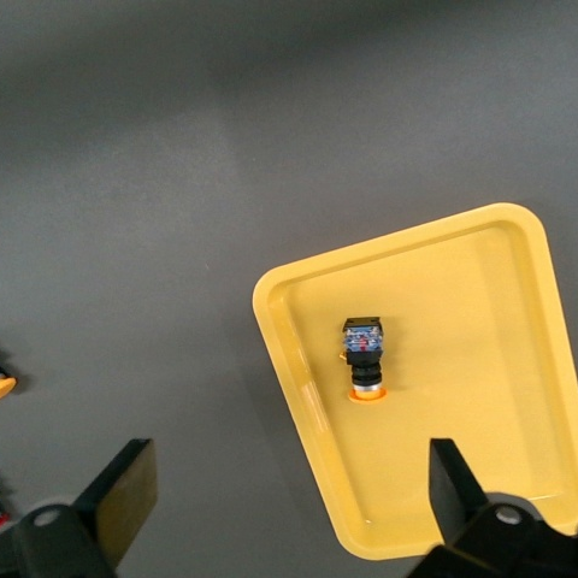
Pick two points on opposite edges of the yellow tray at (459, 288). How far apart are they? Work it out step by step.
Real size ≈ 26.3 cm
Opposite edges: (297, 427), (571, 359)
Size in pixels = √((571 − 297)² + (427 − 359)²) = 282 px
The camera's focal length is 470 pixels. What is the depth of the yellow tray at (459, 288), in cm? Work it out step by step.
Depth = focal length × real size ÷ size in pixels = 470 × 26.3 ÷ 282 = 43.8 cm
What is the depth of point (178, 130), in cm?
44.6
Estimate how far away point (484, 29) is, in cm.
37.9
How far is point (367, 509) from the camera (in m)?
0.515
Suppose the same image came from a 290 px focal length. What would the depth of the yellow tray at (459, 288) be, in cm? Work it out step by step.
Depth = focal length × real size ÷ size in pixels = 290 × 26.3 ÷ 282 = 27.0 cm
